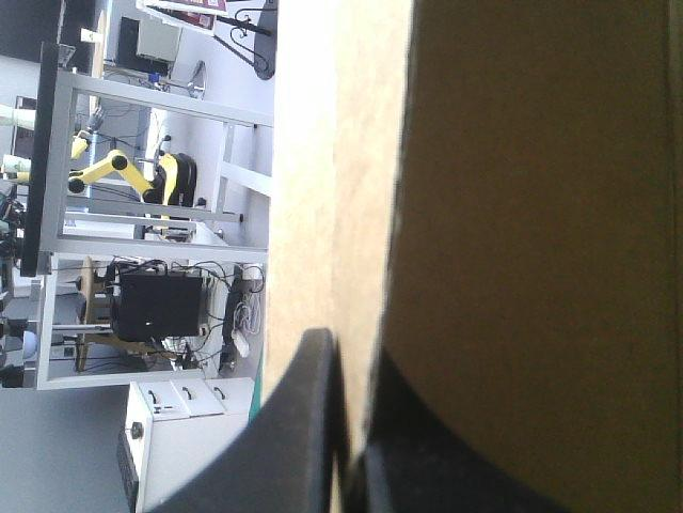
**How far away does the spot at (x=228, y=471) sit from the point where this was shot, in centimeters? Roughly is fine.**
7 cm.

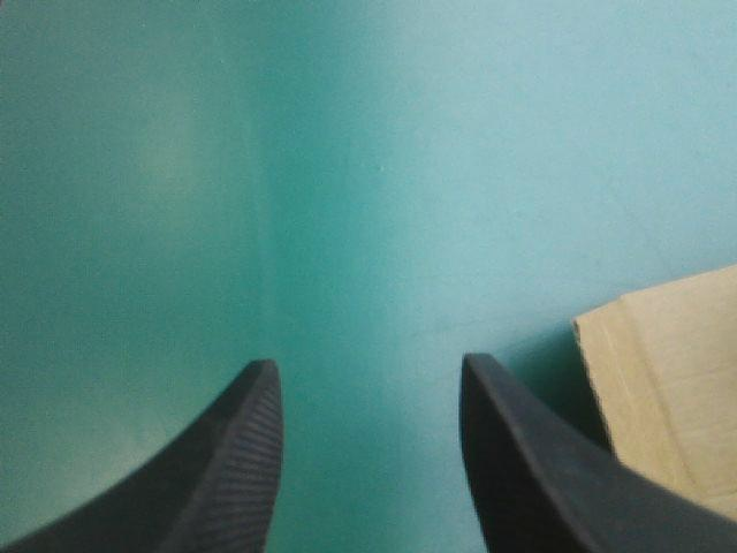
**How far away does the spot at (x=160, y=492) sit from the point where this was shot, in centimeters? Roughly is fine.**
7 cm.

